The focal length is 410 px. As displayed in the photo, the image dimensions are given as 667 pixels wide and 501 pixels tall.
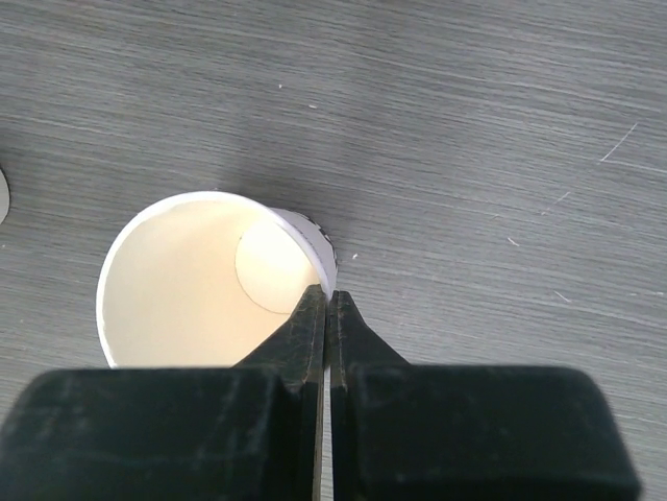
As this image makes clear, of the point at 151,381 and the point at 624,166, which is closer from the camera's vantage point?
the point at 151,381

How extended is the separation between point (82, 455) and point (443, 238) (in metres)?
0.23

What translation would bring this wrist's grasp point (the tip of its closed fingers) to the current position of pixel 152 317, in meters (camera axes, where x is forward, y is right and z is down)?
(0.013, -0.070, 0.009)

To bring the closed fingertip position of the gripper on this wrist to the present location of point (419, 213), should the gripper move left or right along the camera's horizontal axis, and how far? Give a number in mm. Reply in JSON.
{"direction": "right", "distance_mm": 53}

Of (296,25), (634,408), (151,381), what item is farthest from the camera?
(634,408)

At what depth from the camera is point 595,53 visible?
226 millimetres

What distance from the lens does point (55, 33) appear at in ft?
0.76

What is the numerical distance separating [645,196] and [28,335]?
39.5cm

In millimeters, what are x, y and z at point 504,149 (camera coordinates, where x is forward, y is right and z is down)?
(237, 99, -58)

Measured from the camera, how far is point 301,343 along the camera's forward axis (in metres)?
0.09

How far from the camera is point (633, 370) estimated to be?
25.9 centimetres

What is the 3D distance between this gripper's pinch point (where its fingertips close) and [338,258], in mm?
101

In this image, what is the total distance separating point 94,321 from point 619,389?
13.46 inches

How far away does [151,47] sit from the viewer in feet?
0.76

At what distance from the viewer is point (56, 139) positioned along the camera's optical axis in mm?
241

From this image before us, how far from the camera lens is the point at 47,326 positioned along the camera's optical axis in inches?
10.31

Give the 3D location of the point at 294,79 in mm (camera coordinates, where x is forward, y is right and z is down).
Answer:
(232, -23, -97)

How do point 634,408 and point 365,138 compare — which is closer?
point 365,138

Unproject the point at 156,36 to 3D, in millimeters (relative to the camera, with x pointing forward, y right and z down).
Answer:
(230, -101, -122)

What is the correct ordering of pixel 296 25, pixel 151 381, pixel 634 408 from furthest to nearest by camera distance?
pixel 634 408
pixel 296 25
pixel 151 381

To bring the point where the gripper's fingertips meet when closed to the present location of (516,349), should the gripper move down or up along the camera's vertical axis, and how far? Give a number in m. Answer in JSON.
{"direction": "down", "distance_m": 0.045}

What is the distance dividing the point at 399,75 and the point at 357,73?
0.078 ft

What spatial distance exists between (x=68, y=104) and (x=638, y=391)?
39.6 cm

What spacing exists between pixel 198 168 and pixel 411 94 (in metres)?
0.13

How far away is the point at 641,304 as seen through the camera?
25.1 centimetres

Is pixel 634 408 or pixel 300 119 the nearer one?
pixel 300 119

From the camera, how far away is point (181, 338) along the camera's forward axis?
17.3 cm
